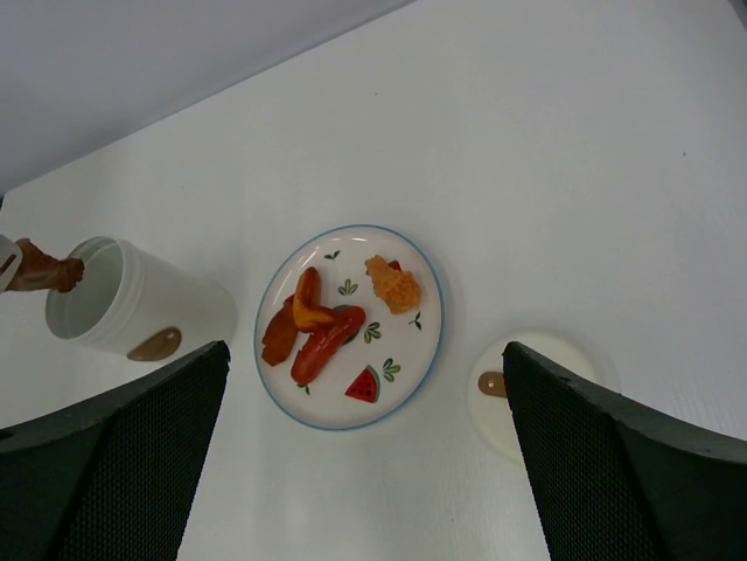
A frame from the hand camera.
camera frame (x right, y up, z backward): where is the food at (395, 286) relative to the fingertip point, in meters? [0.024, 0.018, -0.271]
